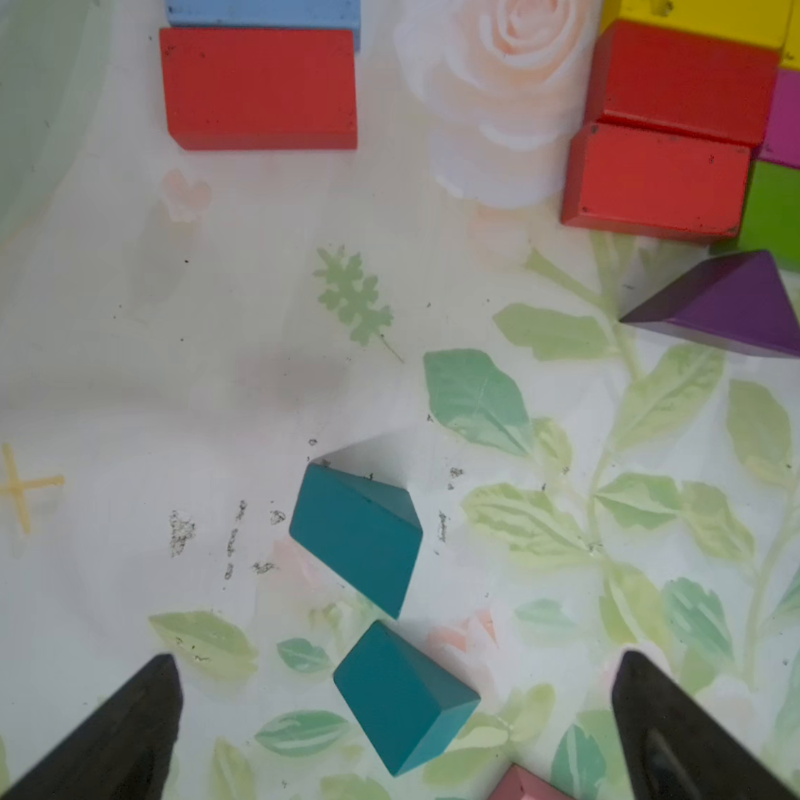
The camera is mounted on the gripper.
### Check the length of the teal brick. Measure in m. No need to be exact. Return JSON.
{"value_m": 0.05}

### Estimate how far from the lens the teal triangle is. Measure in m. No need to be exact. Return JSON.
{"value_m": 0.17}

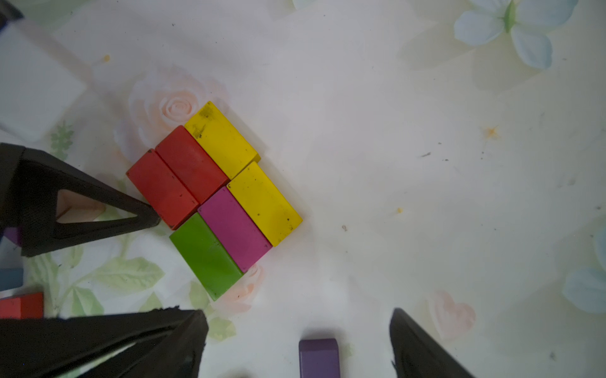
### Check the length of the red brick at (161,188). Measure in m. No need to be exact. Return JSON.
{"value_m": 0.06}

### Estimate how far from the lens the loose purple brick at (319,356) is. Measure in m. No need to be exact. Return JSON.
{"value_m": 0.16}

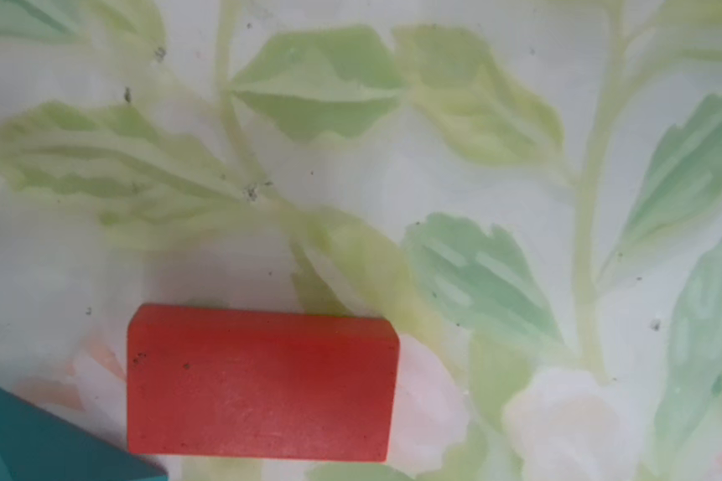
### Estimate how far from the lens the red brick is. Measure in m. No need to be exact. Return JSON.
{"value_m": 0.13}

